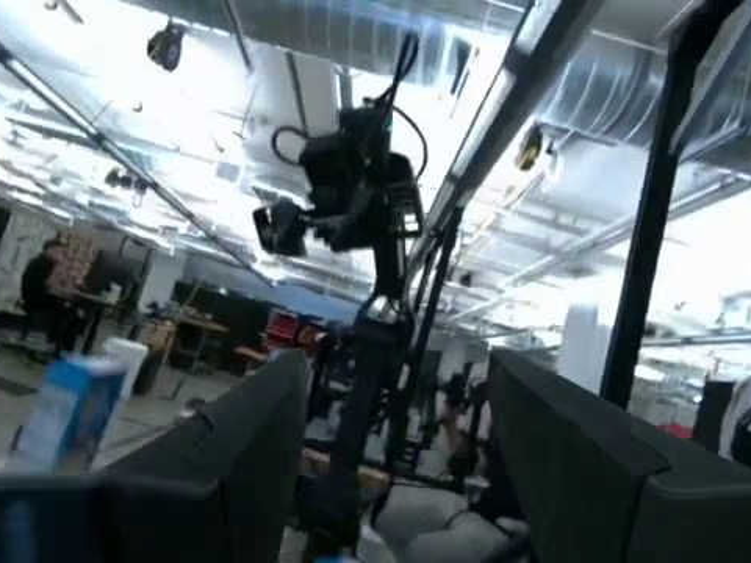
Input: What's the forward offset of the box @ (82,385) from the fingertips along the tool axis? A rough figure will do.
Output: 0.30 m
Input: Give the lateral move that would center the gripper on the box. A rough figure will do.
Output: Left: 0.26 m
